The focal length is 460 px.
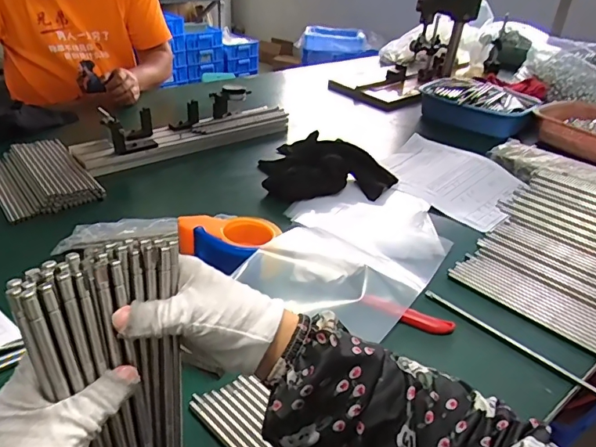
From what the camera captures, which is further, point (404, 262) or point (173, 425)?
point (404, 262)

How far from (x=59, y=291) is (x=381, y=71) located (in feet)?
4.207

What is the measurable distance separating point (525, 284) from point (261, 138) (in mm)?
643

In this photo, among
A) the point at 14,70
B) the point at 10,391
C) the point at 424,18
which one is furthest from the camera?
the point at 424,18

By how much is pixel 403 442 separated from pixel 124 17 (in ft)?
4.288

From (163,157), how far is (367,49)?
7.137 ft

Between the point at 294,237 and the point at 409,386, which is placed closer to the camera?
the point at 409,386

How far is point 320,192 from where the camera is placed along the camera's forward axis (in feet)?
2.711

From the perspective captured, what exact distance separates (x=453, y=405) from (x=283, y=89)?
1.314 m

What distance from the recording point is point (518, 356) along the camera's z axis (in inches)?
21.53

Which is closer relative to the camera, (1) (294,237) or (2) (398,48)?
(1) (294,237)

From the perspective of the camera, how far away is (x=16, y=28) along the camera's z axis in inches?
45.92

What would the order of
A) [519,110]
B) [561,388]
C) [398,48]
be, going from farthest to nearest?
[398,48], [519,110], [561,388]

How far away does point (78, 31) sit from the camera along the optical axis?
1.215 meters

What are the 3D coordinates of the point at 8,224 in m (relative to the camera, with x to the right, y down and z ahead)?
(-0.444, 0.001, 0.705)

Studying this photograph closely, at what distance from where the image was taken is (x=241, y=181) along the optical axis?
0.899 m

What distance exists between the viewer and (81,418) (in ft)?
0.885

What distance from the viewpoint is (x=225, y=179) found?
3.032 feet

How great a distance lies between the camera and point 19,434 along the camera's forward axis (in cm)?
25.9

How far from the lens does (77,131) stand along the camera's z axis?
101.2 cm

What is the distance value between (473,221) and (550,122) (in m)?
0.439

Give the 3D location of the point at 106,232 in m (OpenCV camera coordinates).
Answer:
(-0.283, 0.014, 0.679)

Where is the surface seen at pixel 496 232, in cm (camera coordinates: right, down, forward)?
(31.4, 1.5, 73.5)
